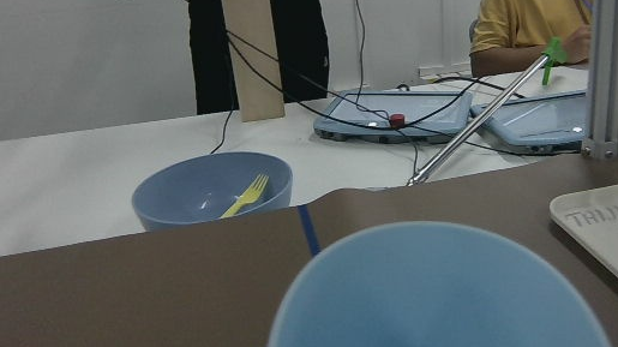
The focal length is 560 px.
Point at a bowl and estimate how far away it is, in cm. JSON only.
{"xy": [190, 192], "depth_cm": 75.5}
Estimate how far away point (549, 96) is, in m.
1.14
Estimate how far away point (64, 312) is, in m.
0.47
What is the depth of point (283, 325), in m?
0.17
